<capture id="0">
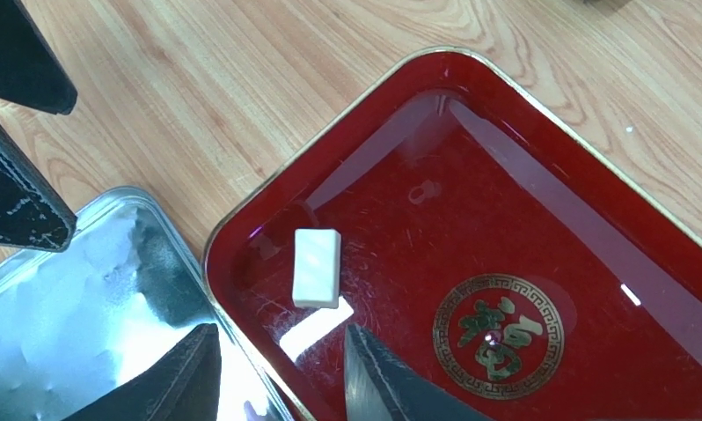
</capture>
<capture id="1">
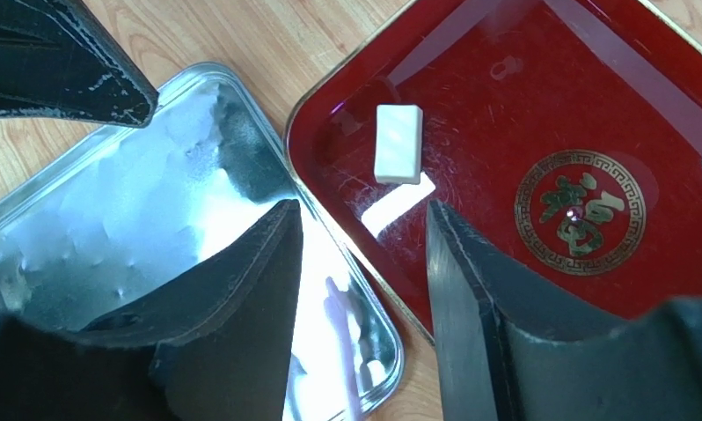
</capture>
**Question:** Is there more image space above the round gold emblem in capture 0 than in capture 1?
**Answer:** Yes.

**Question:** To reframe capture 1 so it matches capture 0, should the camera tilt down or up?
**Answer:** Up.

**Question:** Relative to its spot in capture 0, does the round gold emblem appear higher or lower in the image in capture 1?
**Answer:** Higher.

